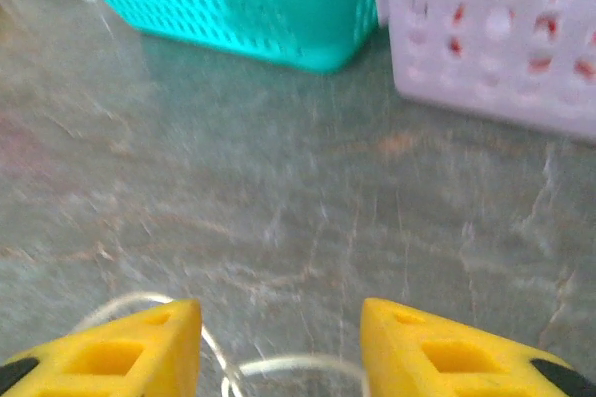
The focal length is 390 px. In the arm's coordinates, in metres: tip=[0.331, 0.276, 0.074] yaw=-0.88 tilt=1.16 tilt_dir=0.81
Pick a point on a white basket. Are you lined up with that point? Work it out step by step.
White basket: pixel (492, 16)
Spot straight below the gripper: (322, 369)
Offset right in the image ≈ 0.077 m
Offset up in the image ≈ 0.092 m
Image right, in the arm's axes = (cos(yaw), sin(yaw)) = (cos(-0.88), sin(-0.88)) = (0.637, -0.771)
Image up, in the arm's axes = (-sin(yaw), cos(yaw)) = (0.771, 0.637)
Move = offset right × image right + offset up × image up = 0.077 × (0.637, -0.771) + 0.092 × (0.771, 0.637) = (0.120, -0.001) m
Target = tip + move = (0.331, 0.276) + (0.120, -0.001) = (0.451, 0.275) m
Distance to move = √(0.120² + (-0.001)²) = 0.120 m
Lined up (within 0.02 m)? 0.120 ≥ 0.02, so no
